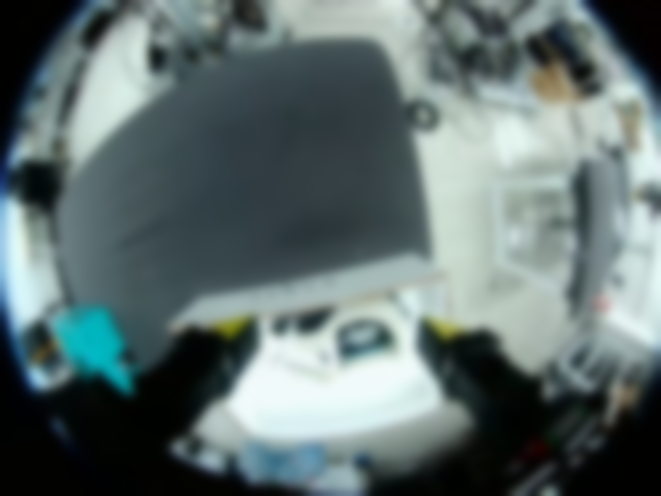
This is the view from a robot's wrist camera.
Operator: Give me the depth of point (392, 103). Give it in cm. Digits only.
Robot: 28.3
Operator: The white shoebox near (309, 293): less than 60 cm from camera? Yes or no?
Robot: Yes.
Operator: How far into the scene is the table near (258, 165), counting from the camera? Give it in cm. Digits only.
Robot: 29.1
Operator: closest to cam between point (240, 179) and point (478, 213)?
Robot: point (240, 179)
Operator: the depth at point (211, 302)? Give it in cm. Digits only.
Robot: 29.0
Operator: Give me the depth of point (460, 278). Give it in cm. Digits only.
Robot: 119.1
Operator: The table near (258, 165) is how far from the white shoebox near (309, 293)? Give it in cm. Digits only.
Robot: 19.5
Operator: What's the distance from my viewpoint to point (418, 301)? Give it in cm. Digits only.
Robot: 32.8
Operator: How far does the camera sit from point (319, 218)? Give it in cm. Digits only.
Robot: 31.0
